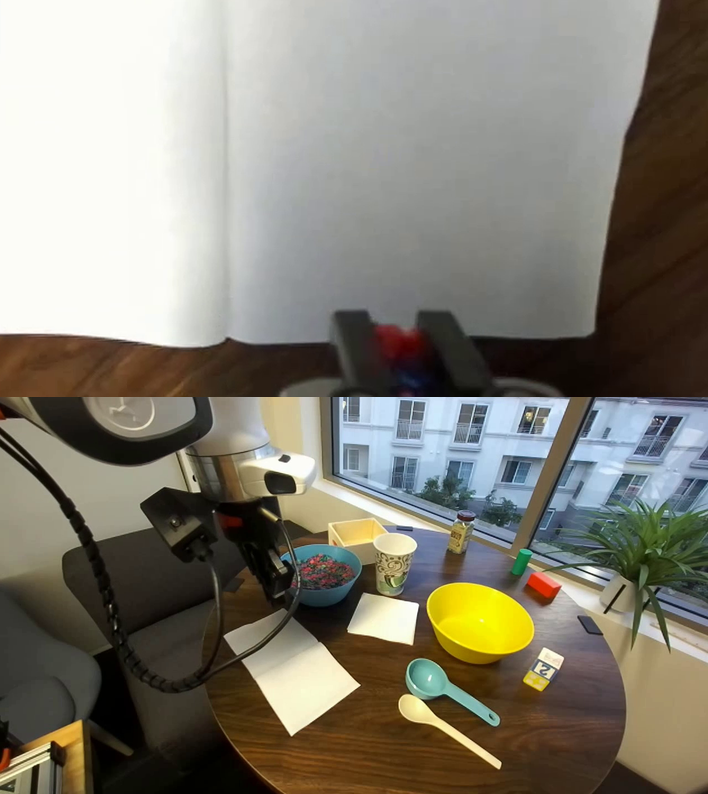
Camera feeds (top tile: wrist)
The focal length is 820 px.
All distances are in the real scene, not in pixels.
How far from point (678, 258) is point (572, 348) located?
4.3 centimetres

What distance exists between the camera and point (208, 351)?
0.886 feet

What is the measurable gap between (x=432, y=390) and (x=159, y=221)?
0.126m

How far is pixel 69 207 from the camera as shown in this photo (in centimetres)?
24.8

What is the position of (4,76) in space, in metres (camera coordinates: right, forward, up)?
(-0.101, 0.233, 0.036)

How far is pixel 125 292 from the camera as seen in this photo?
0.850 ft

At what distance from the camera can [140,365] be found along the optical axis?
0.269 m

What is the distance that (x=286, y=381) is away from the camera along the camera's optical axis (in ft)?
0.910

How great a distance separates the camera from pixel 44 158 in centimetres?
24.2

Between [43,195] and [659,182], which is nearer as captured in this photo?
[43,195]

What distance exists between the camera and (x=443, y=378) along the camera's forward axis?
0.146m

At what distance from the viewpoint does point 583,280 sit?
27.5cm

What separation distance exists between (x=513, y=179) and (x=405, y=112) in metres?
0.040

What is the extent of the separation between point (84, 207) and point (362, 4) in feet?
0.335

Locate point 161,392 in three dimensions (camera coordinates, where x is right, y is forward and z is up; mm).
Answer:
(-66, 274, -67)

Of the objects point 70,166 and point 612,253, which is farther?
point 612,253

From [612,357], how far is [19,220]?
0.200 metres

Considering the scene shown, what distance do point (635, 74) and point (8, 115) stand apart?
0.597ft

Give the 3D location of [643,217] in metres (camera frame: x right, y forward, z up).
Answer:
(0.088, 0.270, -0.007)

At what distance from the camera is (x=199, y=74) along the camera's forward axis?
23.9 cm

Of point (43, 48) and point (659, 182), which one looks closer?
point (43, 48)
